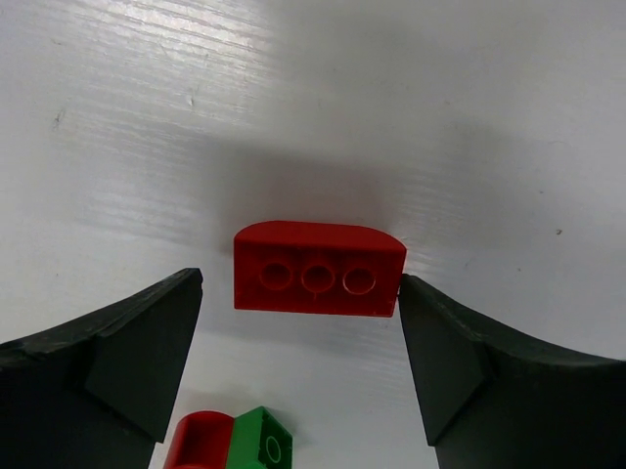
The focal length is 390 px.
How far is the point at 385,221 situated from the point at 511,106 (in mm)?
63

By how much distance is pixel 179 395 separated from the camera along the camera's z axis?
202mm

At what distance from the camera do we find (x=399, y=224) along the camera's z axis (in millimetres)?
161

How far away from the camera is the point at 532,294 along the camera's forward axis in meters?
0.179

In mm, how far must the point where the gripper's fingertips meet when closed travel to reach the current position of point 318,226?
24

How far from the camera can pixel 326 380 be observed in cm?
20.0

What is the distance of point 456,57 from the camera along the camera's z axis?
134mm

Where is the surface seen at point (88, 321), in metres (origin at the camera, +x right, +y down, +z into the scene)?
(-0.054, 0.020, 0.091)

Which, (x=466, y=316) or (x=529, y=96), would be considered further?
(x=529, y=96)

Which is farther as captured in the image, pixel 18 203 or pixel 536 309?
pixel 536 309

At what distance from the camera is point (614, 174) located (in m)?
0.154

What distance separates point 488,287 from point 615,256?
0.057 m

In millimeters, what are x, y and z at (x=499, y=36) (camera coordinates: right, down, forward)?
(64, -70, 131)

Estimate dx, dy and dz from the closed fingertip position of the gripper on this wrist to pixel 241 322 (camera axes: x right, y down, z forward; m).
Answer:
(-0.028, 0.024, 0.033)

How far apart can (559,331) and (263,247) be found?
15.5 centimetres

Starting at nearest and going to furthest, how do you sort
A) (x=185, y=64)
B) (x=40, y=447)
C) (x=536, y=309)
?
(x=40, y=447)
(x=185, y=64)
(x=536, y=309)

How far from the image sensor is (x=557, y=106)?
14.1 centimetres

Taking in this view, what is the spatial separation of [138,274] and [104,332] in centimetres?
9.0

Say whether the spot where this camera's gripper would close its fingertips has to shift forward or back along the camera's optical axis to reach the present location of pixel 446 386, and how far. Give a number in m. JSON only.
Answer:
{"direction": "back", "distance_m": 0.055}

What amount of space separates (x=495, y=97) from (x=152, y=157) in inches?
5.13

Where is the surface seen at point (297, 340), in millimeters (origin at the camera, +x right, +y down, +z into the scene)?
(-7, 50, 187)

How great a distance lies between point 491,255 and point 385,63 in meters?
0.094

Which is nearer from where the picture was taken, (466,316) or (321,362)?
(466,316)

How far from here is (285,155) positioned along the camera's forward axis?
0.484 ft

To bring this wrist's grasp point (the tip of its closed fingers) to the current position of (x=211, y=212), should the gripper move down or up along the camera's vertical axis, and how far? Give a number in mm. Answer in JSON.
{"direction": "up", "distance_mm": 27}

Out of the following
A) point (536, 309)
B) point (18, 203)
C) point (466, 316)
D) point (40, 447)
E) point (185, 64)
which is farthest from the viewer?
point (536, 309)

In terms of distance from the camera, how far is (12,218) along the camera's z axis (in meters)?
0.156
